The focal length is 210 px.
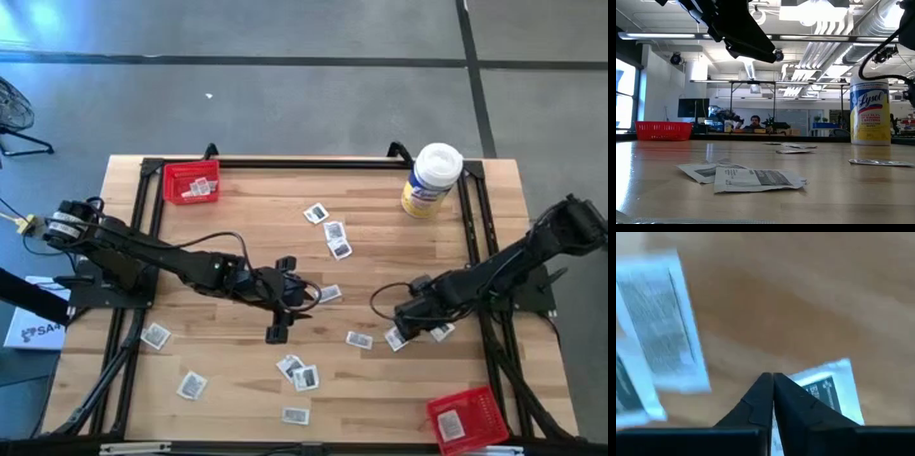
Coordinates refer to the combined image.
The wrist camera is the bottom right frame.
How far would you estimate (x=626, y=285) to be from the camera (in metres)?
0.084

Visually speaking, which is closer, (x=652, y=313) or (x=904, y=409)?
(x=652, y=313)

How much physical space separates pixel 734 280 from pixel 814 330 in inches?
1.69

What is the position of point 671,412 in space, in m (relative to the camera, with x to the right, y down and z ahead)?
(-0.052, 0.038, 0.115)

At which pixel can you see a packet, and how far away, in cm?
[830,398], 11.9 cm

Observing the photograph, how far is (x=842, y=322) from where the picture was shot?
0.101 metres

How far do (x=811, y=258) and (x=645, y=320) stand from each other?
0.075 meters

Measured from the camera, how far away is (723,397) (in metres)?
0.113

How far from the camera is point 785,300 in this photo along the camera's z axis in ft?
0.309

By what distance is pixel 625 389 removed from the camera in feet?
0.346

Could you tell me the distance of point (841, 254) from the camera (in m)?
0.088

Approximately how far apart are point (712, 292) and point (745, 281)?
0.049 ft

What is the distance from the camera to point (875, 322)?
0.102 meters

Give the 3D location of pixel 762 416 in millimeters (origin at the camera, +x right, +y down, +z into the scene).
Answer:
(-1, 21, 63)

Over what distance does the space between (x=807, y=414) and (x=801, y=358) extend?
1.76 inches

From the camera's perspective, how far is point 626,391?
106 mm
